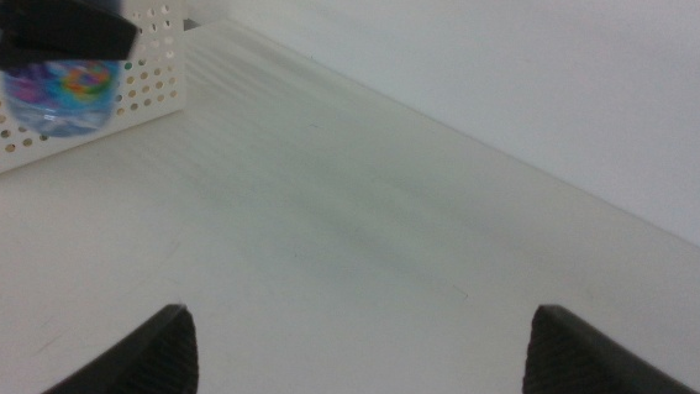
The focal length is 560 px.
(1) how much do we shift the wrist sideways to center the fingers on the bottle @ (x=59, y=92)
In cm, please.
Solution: 15.8 left
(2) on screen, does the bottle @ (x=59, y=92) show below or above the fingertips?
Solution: above
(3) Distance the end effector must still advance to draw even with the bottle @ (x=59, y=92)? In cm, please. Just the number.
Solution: 20.5
